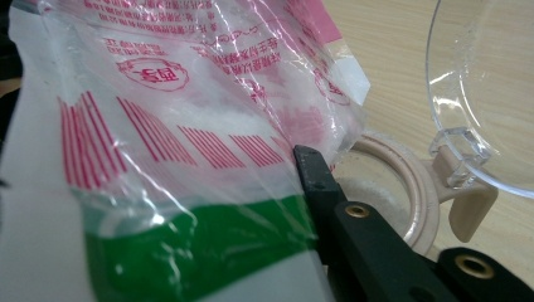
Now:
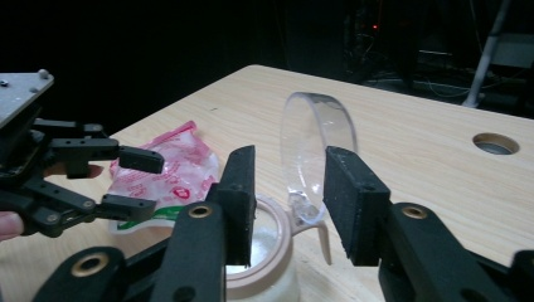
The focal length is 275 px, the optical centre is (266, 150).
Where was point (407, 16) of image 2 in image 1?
out of view
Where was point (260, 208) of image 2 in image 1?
[368, 152]
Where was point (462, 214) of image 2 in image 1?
out of view
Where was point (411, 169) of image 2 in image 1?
out of view
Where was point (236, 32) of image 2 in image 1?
out of view
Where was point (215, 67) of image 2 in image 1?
out of view
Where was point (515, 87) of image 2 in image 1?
out of view
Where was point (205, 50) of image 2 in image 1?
out of view
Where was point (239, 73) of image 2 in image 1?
out of view
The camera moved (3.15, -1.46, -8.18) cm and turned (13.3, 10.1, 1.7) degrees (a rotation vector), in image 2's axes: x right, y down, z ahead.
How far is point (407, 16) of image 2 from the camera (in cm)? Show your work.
Same point in image 1: out of view, so can't triangulate
Depth by eye: about 150.3 cm
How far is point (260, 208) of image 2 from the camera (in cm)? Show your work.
Same point in image 1: (368, 152)
Lens distortion: small
Without the rotation = (368, 152) rotated by (-13.3, -10.1, -1.7) degrees = (318, 213)
Disparity in x = 318 - 260 = 58 px
Pixels from centre = 318 - 266 = 52 px
Depth = (focal length * move right - pixels from centre * move ahead) / disparity = (275 * 3.15 - 52 * (-8.18)) / 58 = (866.25 - (-425.36)) / 58 = 1291.61 / 58 = 22.3 cm
